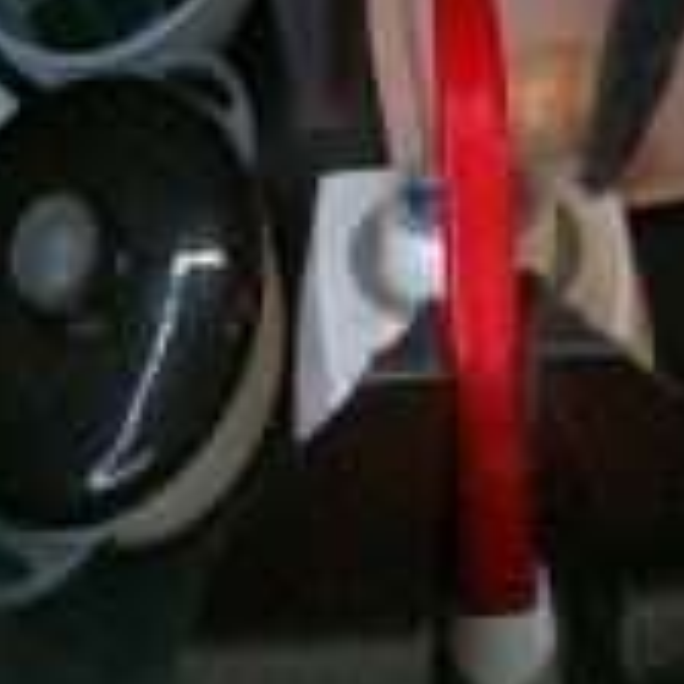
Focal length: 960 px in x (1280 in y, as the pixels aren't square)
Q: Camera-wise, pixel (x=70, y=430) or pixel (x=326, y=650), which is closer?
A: Pixel (x=326, y=650), I think.
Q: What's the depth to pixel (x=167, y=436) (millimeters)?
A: Its depth is about 295 millimetres.
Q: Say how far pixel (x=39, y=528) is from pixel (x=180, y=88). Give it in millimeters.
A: I'd say 112 millimetres.
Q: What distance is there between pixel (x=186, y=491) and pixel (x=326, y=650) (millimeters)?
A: Roughly 244 millimetres.
